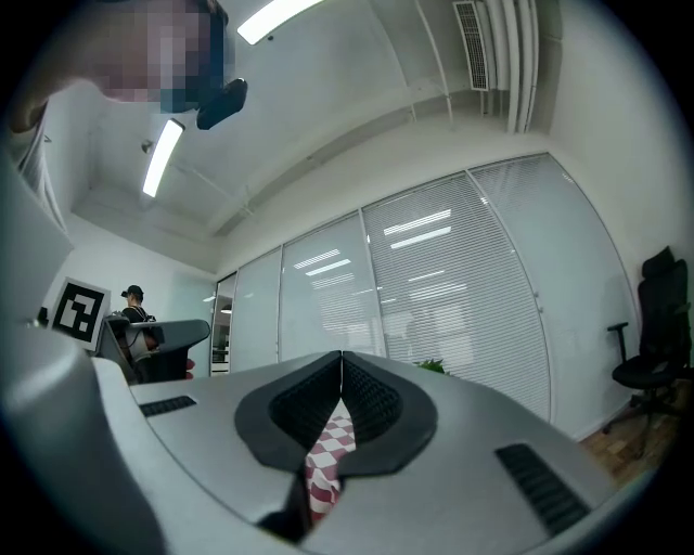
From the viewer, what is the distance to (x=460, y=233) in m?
1.087

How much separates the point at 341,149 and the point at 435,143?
1298mm

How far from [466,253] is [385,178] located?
113.0 cm

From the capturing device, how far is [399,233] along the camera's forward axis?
4.369 ft

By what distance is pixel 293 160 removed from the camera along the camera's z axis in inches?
75.47

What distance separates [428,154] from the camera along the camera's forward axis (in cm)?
140.9

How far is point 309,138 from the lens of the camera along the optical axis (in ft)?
5.611

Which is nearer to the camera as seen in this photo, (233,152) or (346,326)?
(346,326)

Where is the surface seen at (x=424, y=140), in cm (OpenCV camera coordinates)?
(89.9, -156.7, 148.6)

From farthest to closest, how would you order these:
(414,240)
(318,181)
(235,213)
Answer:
(235,213), (318,181), (414,240)

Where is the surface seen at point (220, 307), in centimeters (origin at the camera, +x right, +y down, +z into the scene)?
(-245.1, 63.5, 267.5)

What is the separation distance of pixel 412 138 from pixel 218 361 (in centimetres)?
466.9

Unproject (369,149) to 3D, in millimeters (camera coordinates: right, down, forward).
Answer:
(291, -1677, 1861)

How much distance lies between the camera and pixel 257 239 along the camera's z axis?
96.17 inches

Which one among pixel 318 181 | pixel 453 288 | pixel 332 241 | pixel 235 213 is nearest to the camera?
pixel 453 288

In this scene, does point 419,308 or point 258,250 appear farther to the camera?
point 258,250

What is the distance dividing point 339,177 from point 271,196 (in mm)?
1487

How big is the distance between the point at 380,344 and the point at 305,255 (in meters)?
1.207

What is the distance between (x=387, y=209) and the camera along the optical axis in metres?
1.462

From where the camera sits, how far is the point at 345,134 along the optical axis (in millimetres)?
1844

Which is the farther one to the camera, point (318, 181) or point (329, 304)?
point (318, 181)

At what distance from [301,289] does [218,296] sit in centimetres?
236.9

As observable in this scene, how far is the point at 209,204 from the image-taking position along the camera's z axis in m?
2.399
